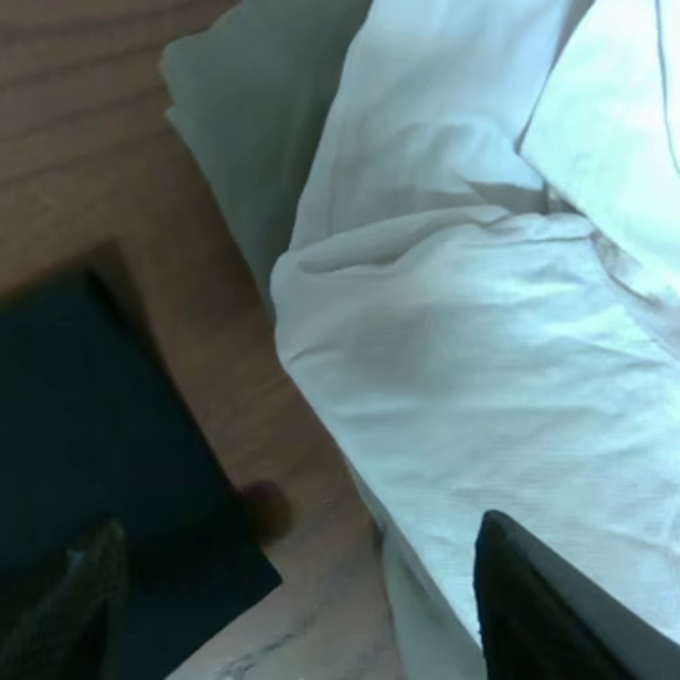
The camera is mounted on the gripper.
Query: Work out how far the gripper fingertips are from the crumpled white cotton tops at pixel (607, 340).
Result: 10.9 cm
